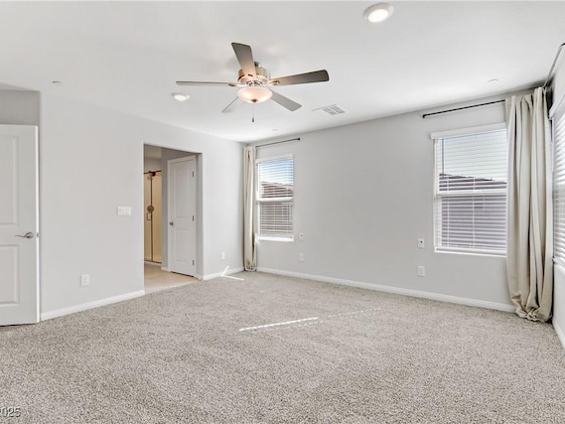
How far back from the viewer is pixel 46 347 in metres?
2.71

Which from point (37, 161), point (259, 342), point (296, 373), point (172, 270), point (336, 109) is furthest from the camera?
point (172, 270)

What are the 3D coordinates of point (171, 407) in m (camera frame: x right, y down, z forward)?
(-0.66, 1.17, 1.87)

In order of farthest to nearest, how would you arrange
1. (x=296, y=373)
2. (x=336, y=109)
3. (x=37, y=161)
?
1. (x=336, y=109)
2. (x=37, y=161)
3. (x=296, y=373)

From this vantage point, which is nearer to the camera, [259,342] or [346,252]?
[259,342]

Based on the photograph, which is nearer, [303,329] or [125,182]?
[303,329]

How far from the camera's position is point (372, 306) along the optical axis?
383 centimetres

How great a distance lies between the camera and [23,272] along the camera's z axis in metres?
3.28

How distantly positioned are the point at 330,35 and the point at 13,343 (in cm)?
374

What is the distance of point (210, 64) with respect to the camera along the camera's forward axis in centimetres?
278

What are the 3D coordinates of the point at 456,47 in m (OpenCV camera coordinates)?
(1.41, -1.34, 2.56)

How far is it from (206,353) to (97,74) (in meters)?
2.76

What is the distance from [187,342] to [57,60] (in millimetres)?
2704

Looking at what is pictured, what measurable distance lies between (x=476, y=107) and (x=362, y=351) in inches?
124

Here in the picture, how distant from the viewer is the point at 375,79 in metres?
3.19

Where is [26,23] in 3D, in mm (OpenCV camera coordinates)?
(-1773, -1305, 2171)

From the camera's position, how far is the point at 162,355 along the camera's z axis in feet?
8.32

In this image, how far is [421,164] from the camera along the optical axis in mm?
4175

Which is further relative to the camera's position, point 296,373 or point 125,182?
point 125,182

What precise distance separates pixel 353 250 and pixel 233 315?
2.15m

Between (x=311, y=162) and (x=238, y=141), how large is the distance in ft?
5.09

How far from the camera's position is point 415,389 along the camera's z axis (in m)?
2.06

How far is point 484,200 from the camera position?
3780 millimetres
